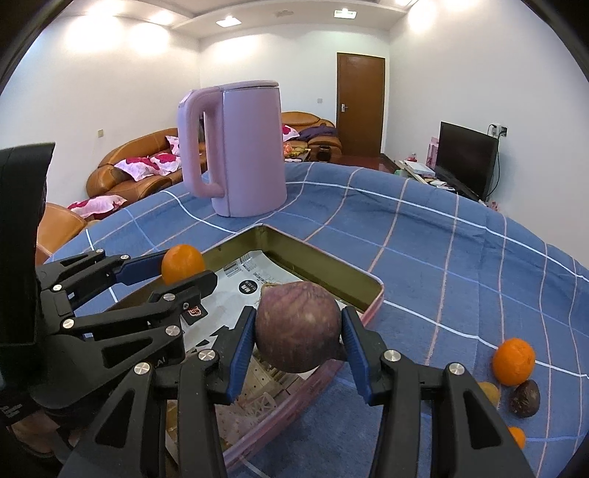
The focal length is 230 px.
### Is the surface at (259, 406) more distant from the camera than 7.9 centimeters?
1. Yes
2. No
1

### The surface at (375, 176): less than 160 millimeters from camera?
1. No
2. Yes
1

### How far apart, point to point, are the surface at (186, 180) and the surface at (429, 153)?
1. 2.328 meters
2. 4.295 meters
1

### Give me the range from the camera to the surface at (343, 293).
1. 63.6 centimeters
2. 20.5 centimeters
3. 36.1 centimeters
2

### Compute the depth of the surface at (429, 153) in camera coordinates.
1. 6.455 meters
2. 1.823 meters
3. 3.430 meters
2

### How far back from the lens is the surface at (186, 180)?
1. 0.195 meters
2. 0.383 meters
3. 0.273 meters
3

